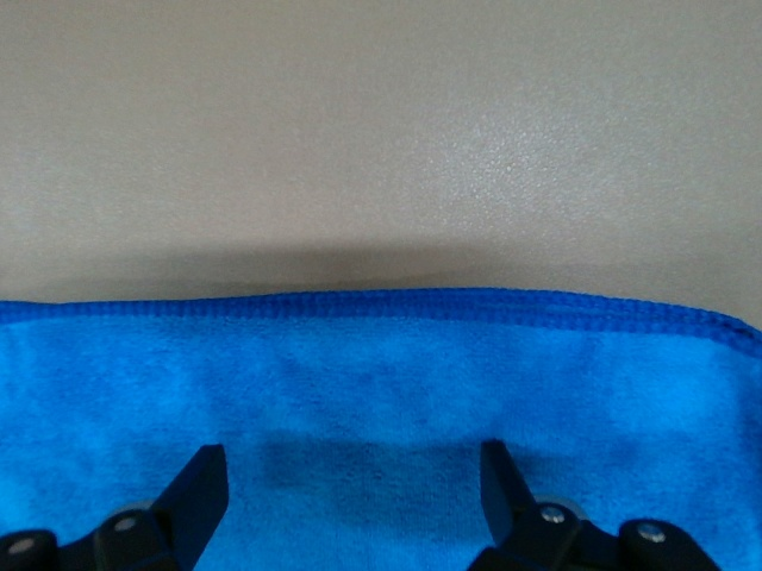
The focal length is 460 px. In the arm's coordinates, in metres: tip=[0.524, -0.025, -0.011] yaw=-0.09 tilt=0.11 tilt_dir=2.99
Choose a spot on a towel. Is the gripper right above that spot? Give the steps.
Towel: at (381, 393)
Where the gripper would land: (353, 454)
Gap right in the image ~ 0.012 m
Gap up in the image ~ 0.026 m
Image right, in the arm's axes = (cos(yaw), sin(yaw)) = (cos(-0.09), sin(-0.09)) = (0.996, -0.090)
Image up, in the arm's axes = (-sin(yaw), cos(yaw)) = (0.090, 0.996)
Move = gap right * image right + gap up * image up = 0.012 * (0.996, -0.090) + 0.026 * (0.090, 0.996) = (0.014, 0.025) m
New position = tip + move = (0.524, -0.025) + (0.014, 0.025) = (0.538, 0.000) m
Length of the move = sqrt(0.014**2 + 0.025**2) = 0.029 m
Lined up (within 0.02 m)? 0.029 >= 0.02, so no
